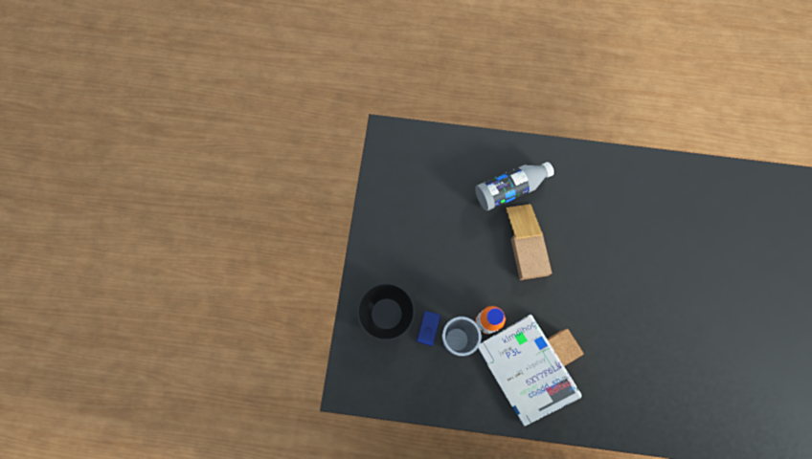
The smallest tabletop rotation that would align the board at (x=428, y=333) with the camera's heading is 13°.
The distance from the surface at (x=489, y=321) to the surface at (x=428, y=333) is 14.8 centimeters.
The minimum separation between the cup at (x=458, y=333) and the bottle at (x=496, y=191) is 24.4 centimeters.
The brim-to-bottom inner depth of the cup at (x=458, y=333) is 9.1 centimeters.
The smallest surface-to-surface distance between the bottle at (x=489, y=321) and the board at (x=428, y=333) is 7.3 centimeters.
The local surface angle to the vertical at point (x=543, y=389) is 65°.
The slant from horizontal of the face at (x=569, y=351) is 0°.
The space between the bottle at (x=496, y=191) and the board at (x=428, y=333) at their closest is 24.2 centimeters.
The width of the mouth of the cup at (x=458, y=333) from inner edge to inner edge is 6.3 centimeters.
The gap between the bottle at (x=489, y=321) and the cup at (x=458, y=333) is 1.4 centimeters.
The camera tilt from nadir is 16°.
